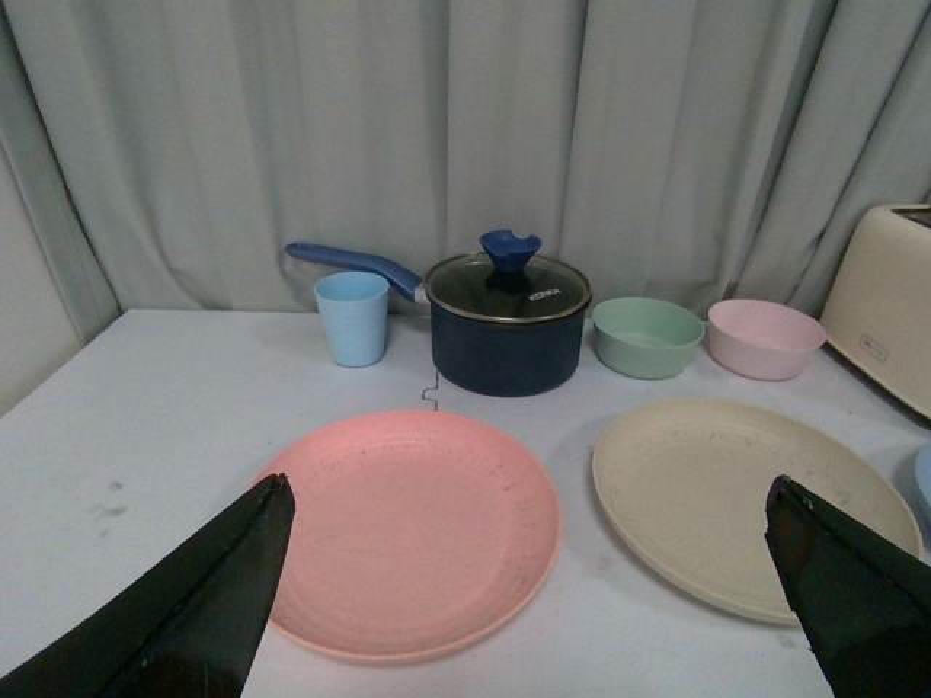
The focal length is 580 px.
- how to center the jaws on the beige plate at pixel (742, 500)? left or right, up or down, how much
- Needs 207 millimetres to the right and 252 millimetres down to point at the beige plate at pixel (742, 500).
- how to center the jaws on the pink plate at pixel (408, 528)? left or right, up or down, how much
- Needs 50 millimetres to the left and 251 millimetres down to point at the pink plate at pixel (408, 528).
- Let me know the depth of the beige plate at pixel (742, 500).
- The camera is 449 millimetres from the beige plate at pixel (742, 500).
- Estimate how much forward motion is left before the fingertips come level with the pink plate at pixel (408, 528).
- The pink plate at pixel (408, 528) is 227 millimetres ahead.
